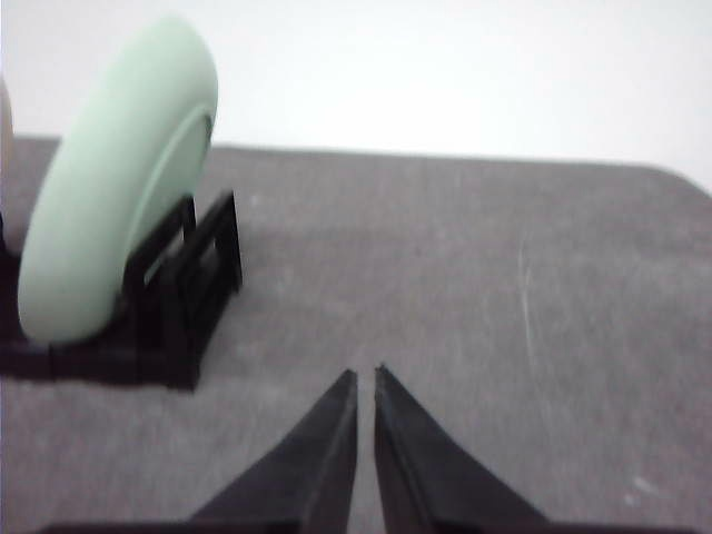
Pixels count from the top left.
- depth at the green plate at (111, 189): 0.222 meters.
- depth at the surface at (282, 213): 0.516 meters.
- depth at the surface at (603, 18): 0.613 meters.
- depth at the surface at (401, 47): 0.634 meters.
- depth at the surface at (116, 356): 0.289 meters.
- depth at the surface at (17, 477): 0.241 meters.
